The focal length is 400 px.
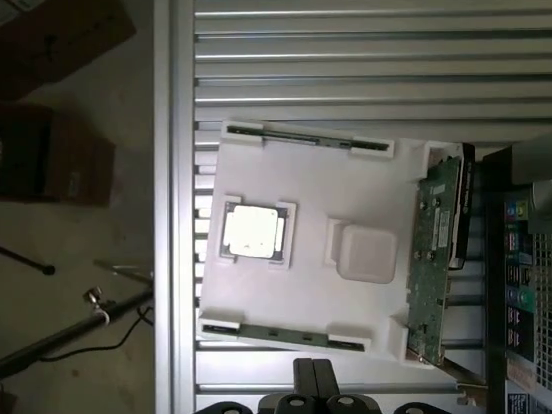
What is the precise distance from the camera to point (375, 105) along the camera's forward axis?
1.172ft

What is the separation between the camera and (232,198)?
13.38 inches

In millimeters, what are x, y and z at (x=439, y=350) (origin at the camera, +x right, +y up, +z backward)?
(111, -98, -261)

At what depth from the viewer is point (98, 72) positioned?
4.191ft

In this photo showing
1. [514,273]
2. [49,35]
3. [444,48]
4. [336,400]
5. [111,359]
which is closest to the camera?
[336,400]

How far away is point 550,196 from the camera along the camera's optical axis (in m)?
0.277

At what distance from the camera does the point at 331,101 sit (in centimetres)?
36.0

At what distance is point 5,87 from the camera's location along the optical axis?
1.217 metres

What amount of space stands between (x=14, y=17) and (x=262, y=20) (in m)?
0.954

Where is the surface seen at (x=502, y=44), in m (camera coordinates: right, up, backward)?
(0.204, 0.146, -0.353)

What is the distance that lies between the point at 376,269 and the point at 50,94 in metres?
1.394

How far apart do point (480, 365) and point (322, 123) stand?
0.847 ft

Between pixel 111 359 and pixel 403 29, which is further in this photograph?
pixel 111 359

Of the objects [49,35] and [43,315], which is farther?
[43,315]

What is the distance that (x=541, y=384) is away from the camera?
27.6cm

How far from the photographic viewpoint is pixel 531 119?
350 mm

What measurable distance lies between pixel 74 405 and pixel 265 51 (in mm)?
1312
